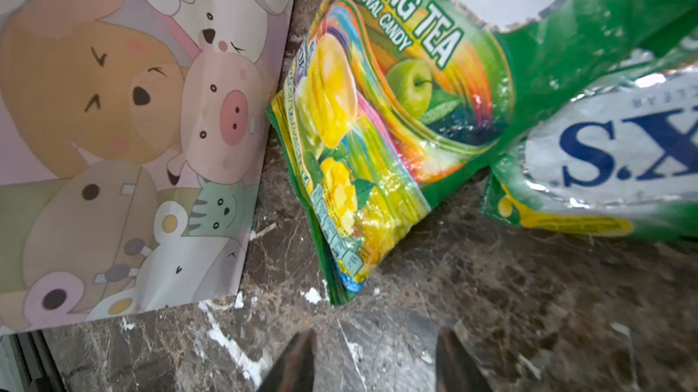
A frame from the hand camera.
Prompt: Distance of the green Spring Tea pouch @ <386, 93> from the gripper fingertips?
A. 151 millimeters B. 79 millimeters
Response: B.

